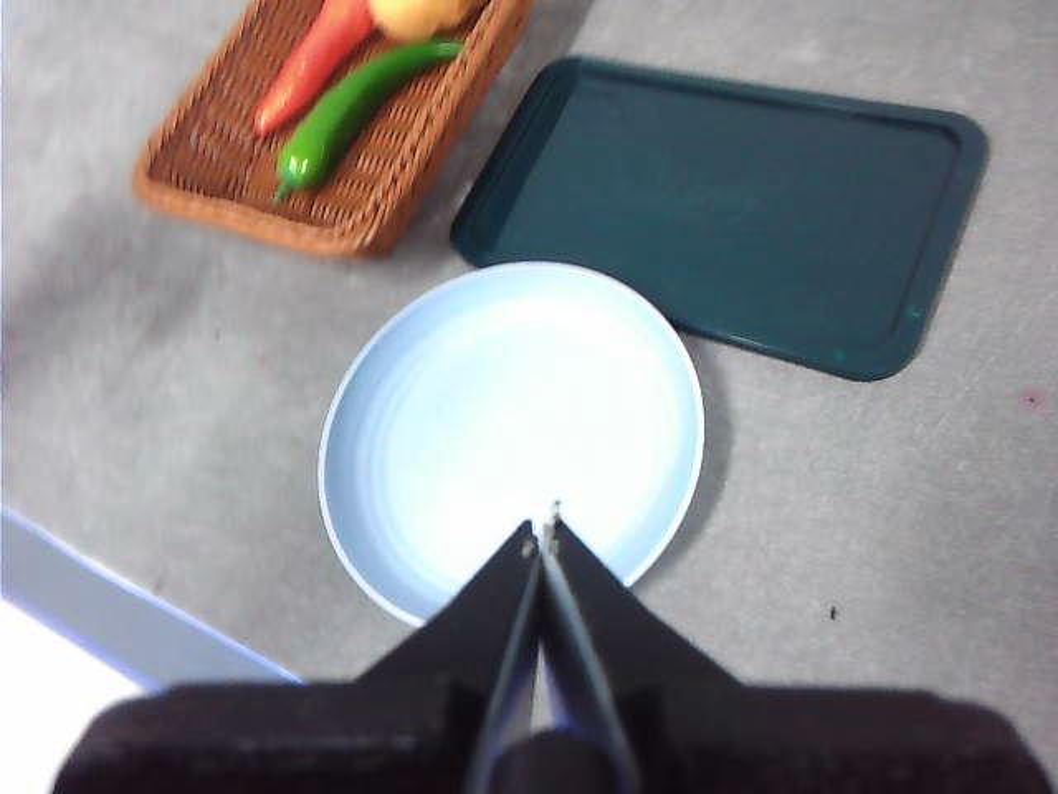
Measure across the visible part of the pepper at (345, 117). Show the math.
Real size ≈ 13.7 cm
Edges: (280, 180), (424, 42)
Size in the image = √((424 - 280)² + (180 - 42)²) = 199 px
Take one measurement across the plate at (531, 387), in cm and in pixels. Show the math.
Real size ≈ 19.7 cm
Edges: (318, 472), (699, 398)
Size in the image = √((699 - 318)² + (472 - 398)²) = 388 px
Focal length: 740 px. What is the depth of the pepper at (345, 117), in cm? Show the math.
Distance from the camera = focal length × real size / size in the image = 740 × 13.7 / 199 = 50.9 cm
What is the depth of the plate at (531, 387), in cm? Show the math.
Distance from the camera = focal length × real size / size in the image = 740 × 19.7 / 388 = 37.6 cm
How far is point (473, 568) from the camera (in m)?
0.373
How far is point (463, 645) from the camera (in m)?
0.086
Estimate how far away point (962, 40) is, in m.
0.421
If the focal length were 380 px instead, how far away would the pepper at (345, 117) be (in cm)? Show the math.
Distance from the camera = focal length × real size / size in the image = 380 × 13.7 / 199 = 26.2 cm
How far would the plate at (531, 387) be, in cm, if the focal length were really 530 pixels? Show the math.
Distance from the camera = focal length × real size / size in the image = 530 × 19.7 / 388 = 26.9 cm
